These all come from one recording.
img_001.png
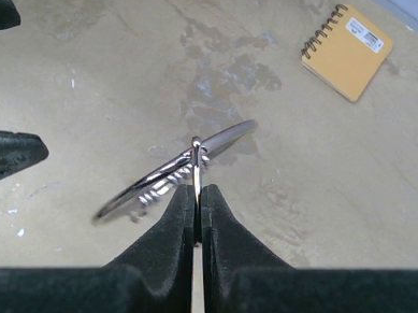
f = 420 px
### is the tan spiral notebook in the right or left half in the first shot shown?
right

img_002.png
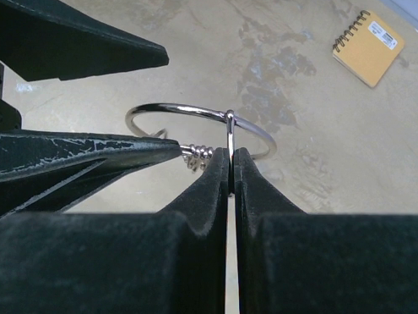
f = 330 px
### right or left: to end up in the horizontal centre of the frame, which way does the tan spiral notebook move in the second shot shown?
left

